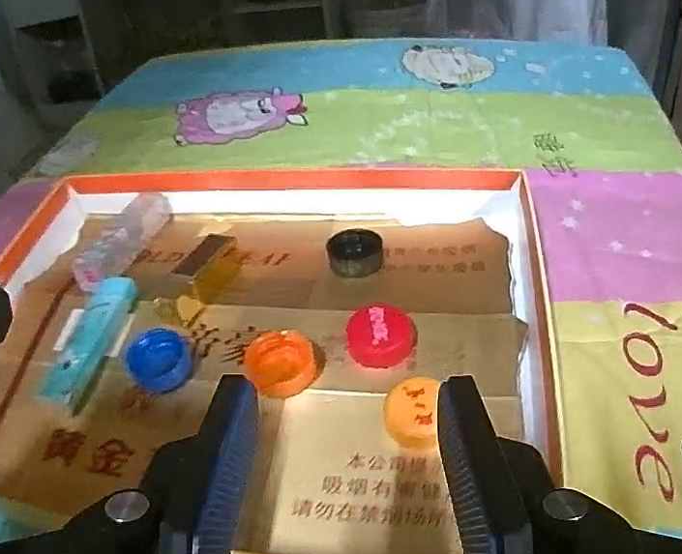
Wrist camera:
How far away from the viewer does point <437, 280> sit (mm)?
That's 308 mm.
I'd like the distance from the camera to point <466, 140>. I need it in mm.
I'd estimate 424 mm.
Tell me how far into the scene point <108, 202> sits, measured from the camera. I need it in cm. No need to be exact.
About 38 cm from the camera.
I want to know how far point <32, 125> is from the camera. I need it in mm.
Approximately 2139 mm.
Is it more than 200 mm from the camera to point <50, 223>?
yep
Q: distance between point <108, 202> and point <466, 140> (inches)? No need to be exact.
Looks like 10 in.
